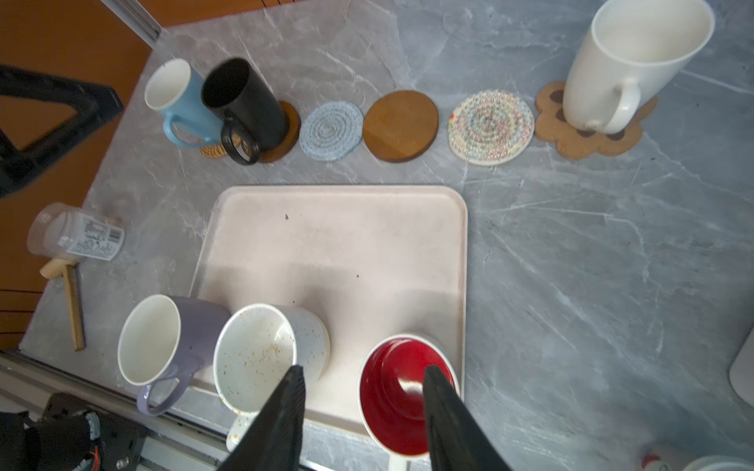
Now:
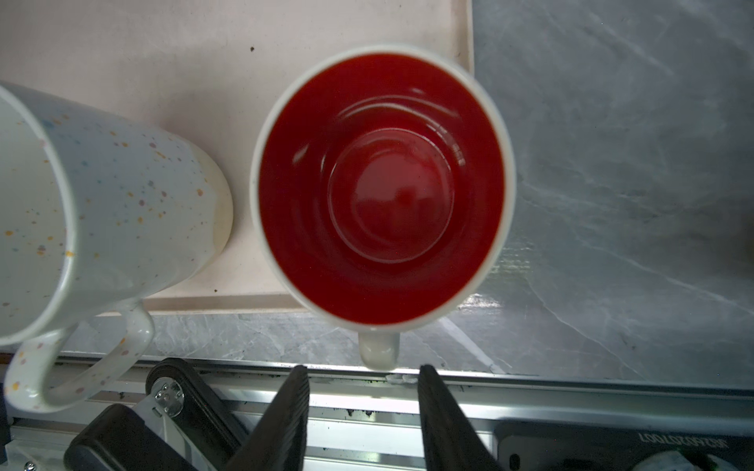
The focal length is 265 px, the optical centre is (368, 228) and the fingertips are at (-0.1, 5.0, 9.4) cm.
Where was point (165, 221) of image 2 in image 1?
[311, 369]
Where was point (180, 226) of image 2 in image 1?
[313, 371]
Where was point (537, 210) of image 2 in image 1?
[501, 407]
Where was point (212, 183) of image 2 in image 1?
[325, 344]
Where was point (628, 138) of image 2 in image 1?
[553, 378]
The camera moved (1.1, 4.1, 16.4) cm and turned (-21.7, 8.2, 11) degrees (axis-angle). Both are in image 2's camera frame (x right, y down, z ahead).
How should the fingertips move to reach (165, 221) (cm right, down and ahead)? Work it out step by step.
Same point in image 1: (311, 369)
Lens distortion: small
Without the rotation = (311, 369) rotated by (21.7, -8.2, -11) degrees = (296, 271)
Shift in x = 296 − 165 = 131 px
Pixels from centre = 296 − 368 = -72 px
Depth = (focal length × move right − pixels from centre × move ahead) ÷ shift = (265 × 1.1 − (-72) × 16.4) ÷ 131 = (291.5 − (-1180.8)) ÷ 131 = 1472.3 ÷ 131 = 11.2 cm
Right of the camera = (x − centre x) × depth ÷ focal length = (165 − 368) × 11.2 ÷ 265 = -8.6 cm
Down from the camera = (y − centre y) × depth ÷ focal length = (221 − 228) × 11.2 ÷ 265 = -0.3 cm
From the fingertips = (right, down, depth) − fingertips = (-8.6, -0.3, 11.2) − (-0.1, 5.0, 9.4) = (-8.5, -5.3, 1.8) cm
Between the fingers? no
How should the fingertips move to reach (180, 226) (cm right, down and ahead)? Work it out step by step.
Same point in image 1: (313, 371)
Lens distortion: small
Without the rotation = (313, 371) rotated by (21.7, -8.2, -11) degrees = (298, 272)
Shift in x = 298 − 180 = 118 px
Pixels from centre = 298 − 368 = -70 px
Depth = (focal length × move right − pixels from centre × move ahead) ÷ shift = (265 × 1.1 − (-70) × 16.4) ÷ 118 = (291.5 − (-1148)) ÷ 118 = 1439.5 ÷ 118 = 12.2 cm
Right of the camera = (x − centre x) × depth ÷ focal length = (180 − 368) × 12.2 ÷ 265 = -8.7 cm
Down from the camera = (y − centre y) × depth ÷ focal length = (226 − 228) × 12.2 ÷ 265 = -0.1 cm
From the fingertips = (right, down, depth) − fingertips = (-8.7, -0.1, 12.2) − (-0.1, 5.0, 9.4) = (-8.6, -5.1, 2.8) cm
Between the fingers? no
